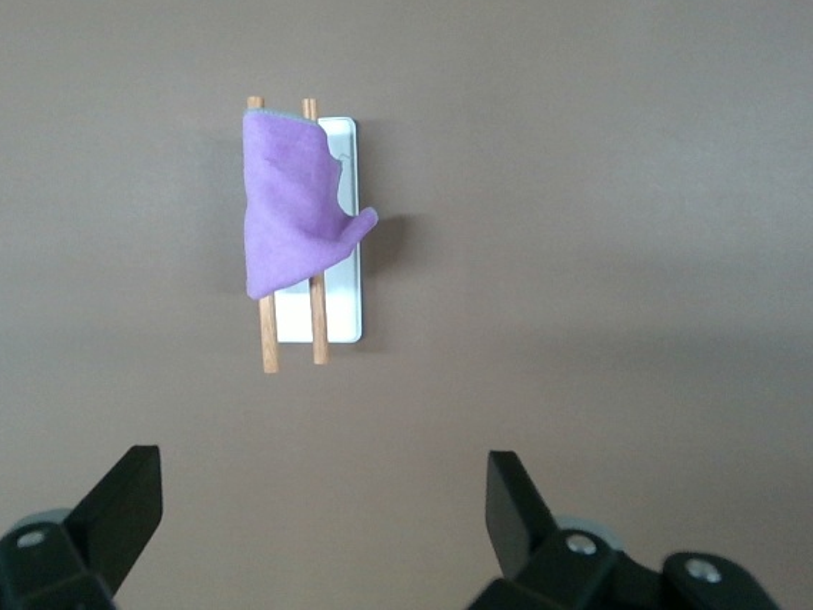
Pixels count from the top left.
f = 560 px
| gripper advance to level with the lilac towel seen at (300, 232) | 29.8 cm |
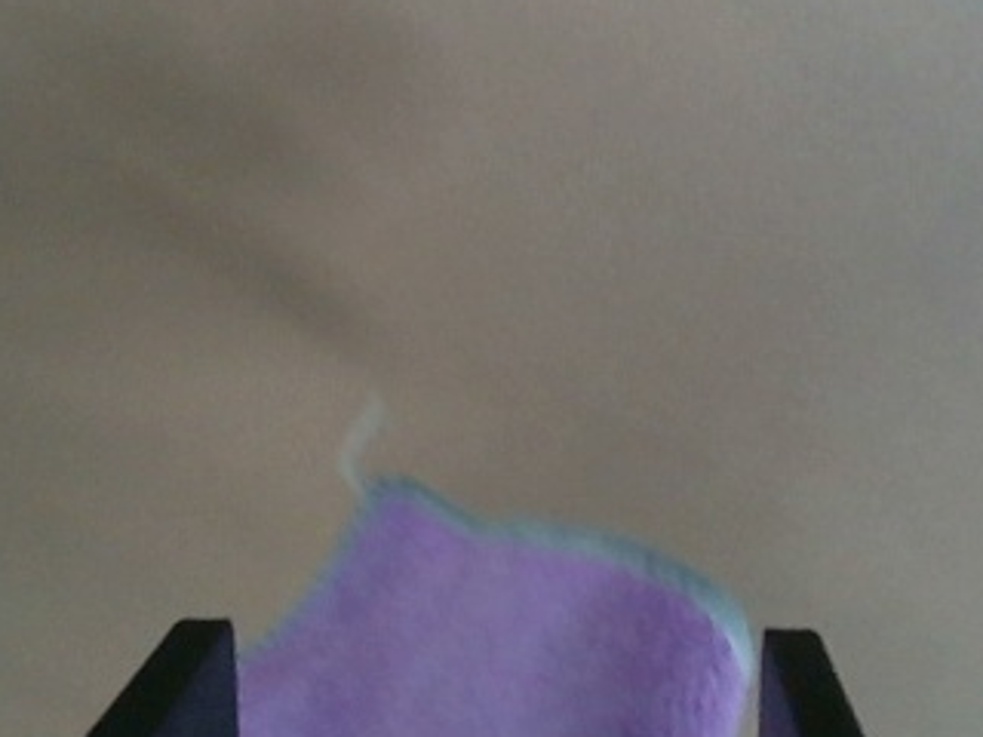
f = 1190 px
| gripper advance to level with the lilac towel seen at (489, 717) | 2.0 cm |
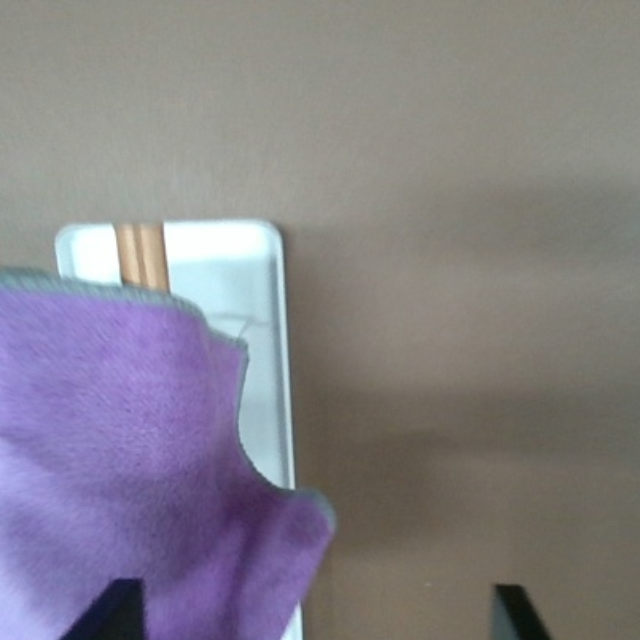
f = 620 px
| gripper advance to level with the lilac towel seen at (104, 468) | 1.6 cm |
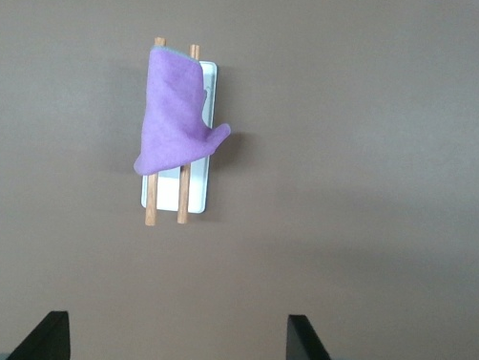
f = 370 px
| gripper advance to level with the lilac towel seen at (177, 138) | 30.1 cm |
